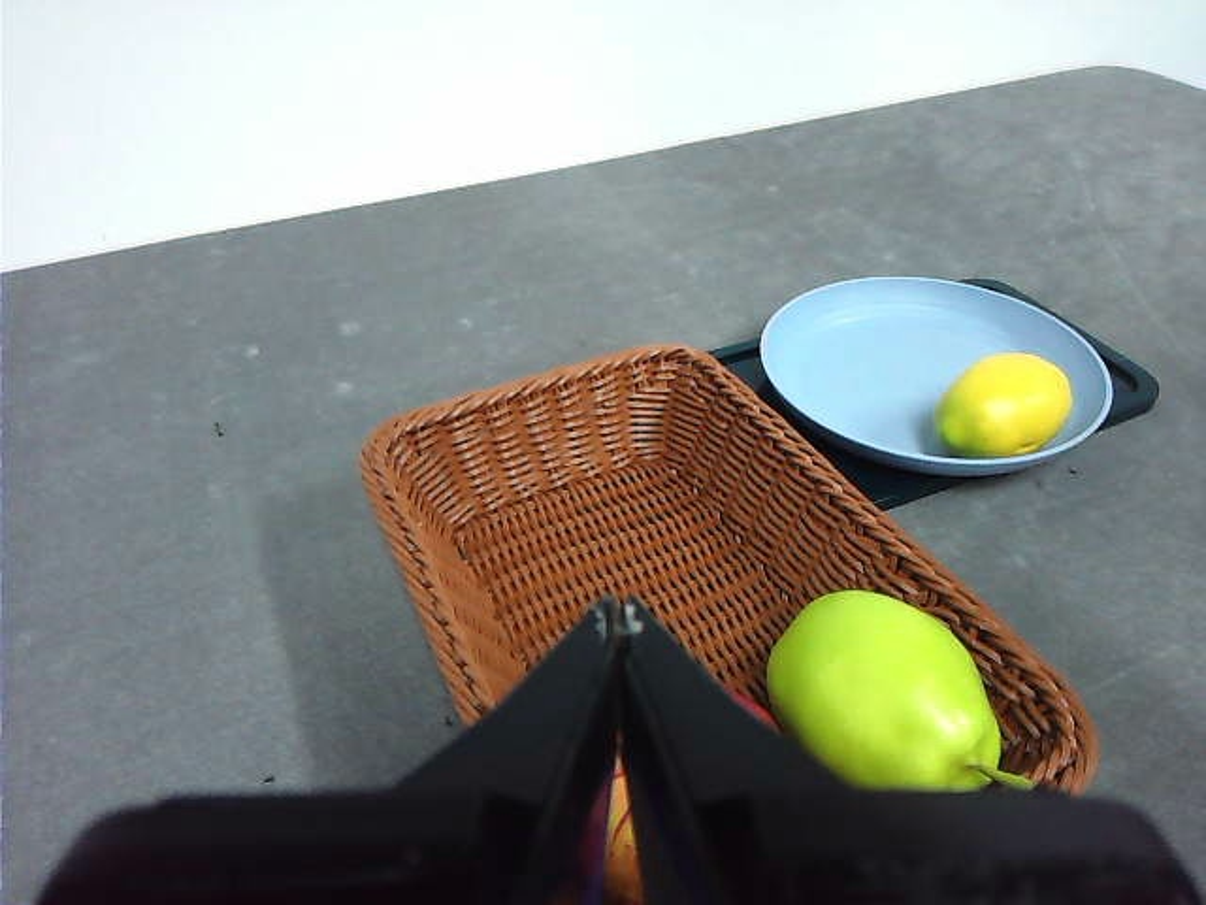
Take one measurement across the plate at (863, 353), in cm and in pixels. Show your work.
True span ≈ 20.0 cm
Opposite edges: (759, 347), (1108, 405)
Span in the image = √((1108 - 759)² + (405 - 347)²) = 354 px
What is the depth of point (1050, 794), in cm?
5.7
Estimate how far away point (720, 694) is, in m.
0.10
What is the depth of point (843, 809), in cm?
5.5
